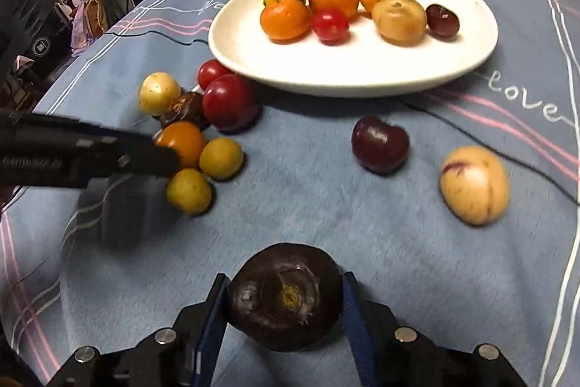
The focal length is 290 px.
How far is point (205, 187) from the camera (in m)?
0.164
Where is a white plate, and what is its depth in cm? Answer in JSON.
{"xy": [351, 55], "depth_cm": 19.8}
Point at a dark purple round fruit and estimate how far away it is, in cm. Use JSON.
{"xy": [285, 295], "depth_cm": 10.2}
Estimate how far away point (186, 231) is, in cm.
16.8
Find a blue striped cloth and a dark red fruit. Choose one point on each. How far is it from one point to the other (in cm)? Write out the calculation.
Blue striped cloth: pixel (385, 201), depth ≈ 14.8 cm
Dark red fruit: pixel (379, 143), depth ≈ 14.3 cm
Gap across the image ≈ 3.0 cm
Depth gap = 14.8 - 14.3 = 0.5 cm
Total distance = √(gap across the image² + depth gap²) = √(3.0² + 0.5²) = 3.0 cm
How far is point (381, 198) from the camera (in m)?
0.149
